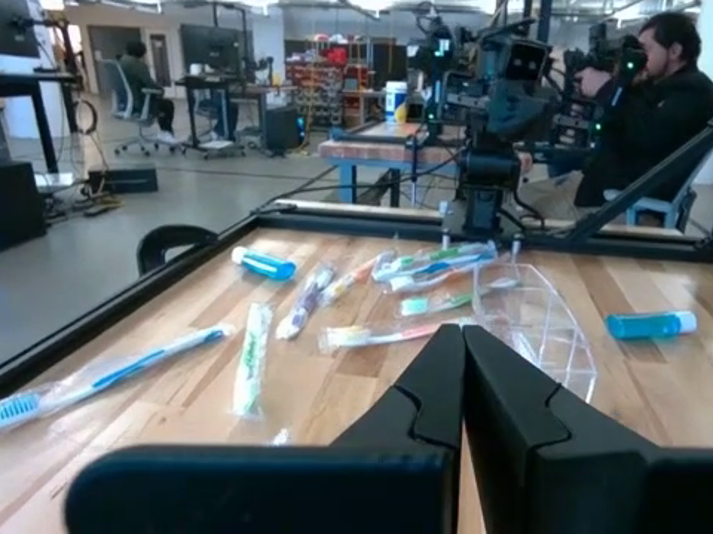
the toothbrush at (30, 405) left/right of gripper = left
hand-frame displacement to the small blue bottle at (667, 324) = 22.8 centimetres to the right; 14.6 centimetres down; 31.3 centimetres forward
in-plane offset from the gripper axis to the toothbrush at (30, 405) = 26.3 centimetres to the left; 13.4 centimetres down
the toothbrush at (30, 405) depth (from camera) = 31.2 centimetres
